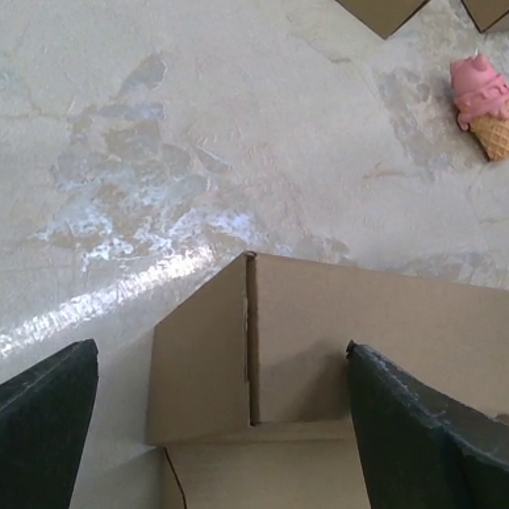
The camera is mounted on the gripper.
Q1. For the small pink toy at (487, 101) to come late in a sideways sweep across the picture, which side should the sweep start on, left or right?
A1. Left

Q2. If the image were flipped top to bottom before planning, on which side, right or left, would the small pink toy at (487, 101) appear?
A2. Right

